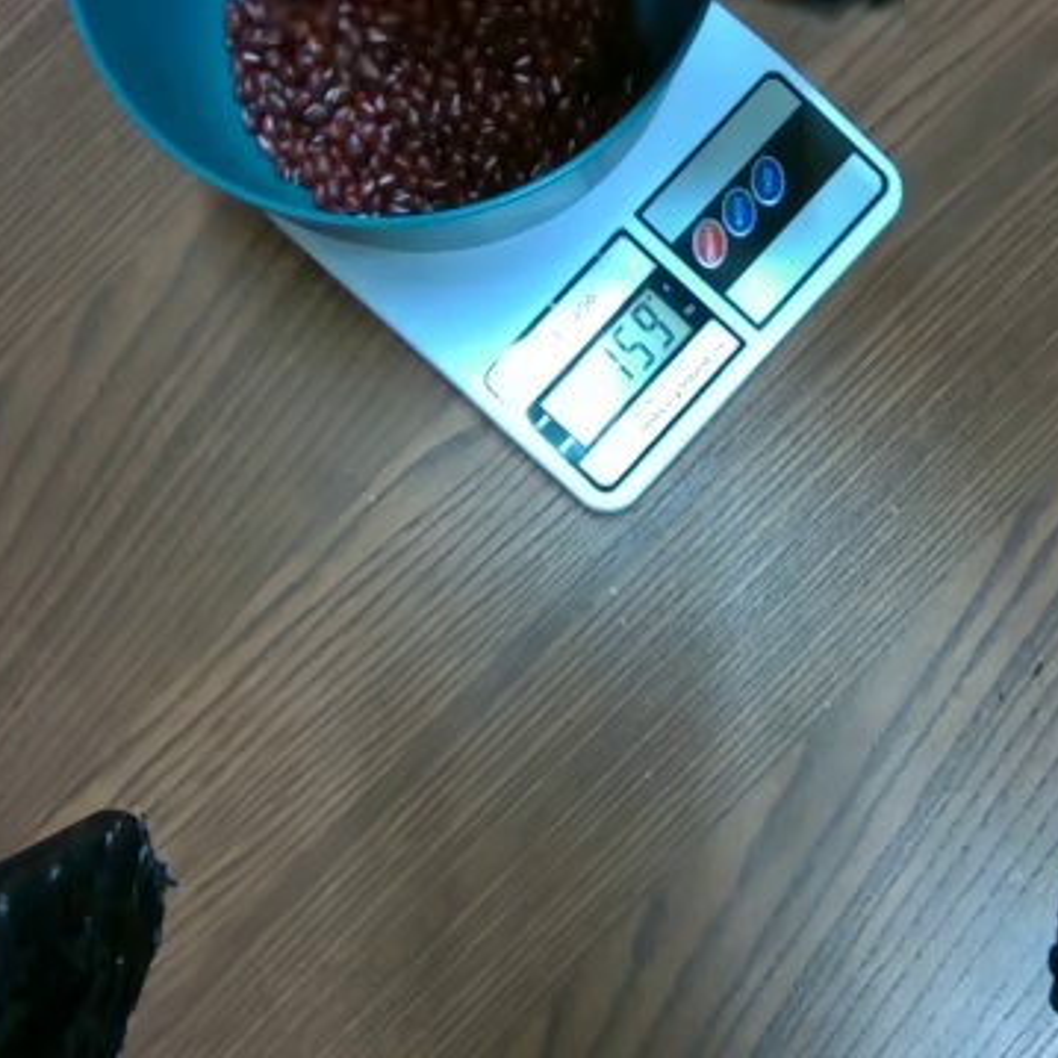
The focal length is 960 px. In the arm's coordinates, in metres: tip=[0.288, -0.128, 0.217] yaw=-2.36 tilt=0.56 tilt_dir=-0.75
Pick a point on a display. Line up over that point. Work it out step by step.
Display: at (652, 331)
Going straight down, the gripper lands at: (641, 702)
Offset right in the image ≈ 0.002 m
Offset up in the image ≈ 0.121 m
Image right, in the arm's axes = (cos(yaw), sin(yaw)) = (cos(-2.36), sin(-2.36)) = (-0.710, -0.704)
Image up, in the arm's axes = (-sin(yaw), cos(yaw)) = (0.704, -0.710)
Move = offset right × image right + offset up × image up = 0.002 × (-0.710, -0.704) + 0.121 × (0.704, -0.710) = (0.084, -0.087) m
Goal = tip + move = (0.288, -0.128) + (0.084, -0.087) = (0.372, -0.215) m
Length of the move = √(0.084² + (-0.087)²) = 0.121 m
Lined up already (within 0.02 m)? 0.121 ≥ 0.02, so no
